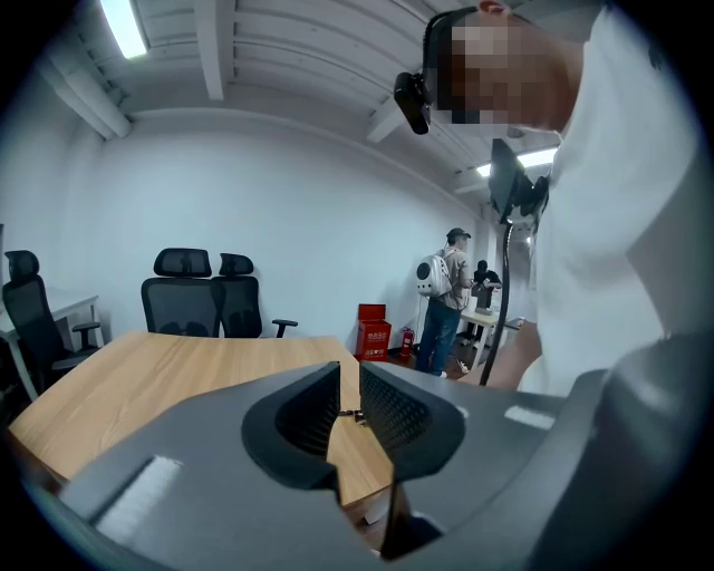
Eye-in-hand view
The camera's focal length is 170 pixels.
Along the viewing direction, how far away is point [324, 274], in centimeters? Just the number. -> 145.4
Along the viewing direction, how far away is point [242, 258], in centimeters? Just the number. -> 109.8
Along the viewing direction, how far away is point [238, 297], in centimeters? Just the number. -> 105.3
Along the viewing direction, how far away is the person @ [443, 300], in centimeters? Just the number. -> 136.8
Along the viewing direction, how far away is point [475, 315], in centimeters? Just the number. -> 156.3
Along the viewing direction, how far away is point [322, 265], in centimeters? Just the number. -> 143.4
